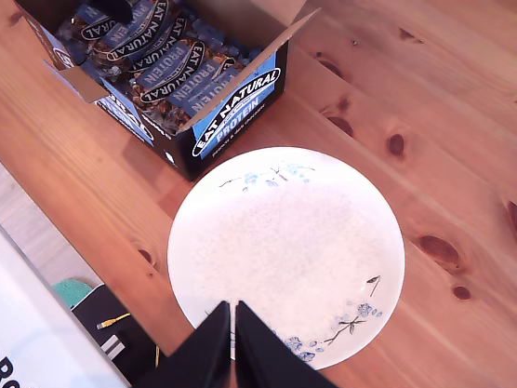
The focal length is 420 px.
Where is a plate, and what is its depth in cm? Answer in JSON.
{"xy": [284, 234], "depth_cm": 38.4}
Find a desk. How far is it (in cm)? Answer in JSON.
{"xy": [443, 121], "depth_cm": 42.4}
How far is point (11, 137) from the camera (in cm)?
45.7
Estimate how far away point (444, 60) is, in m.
0.450
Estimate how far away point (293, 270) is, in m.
0.372
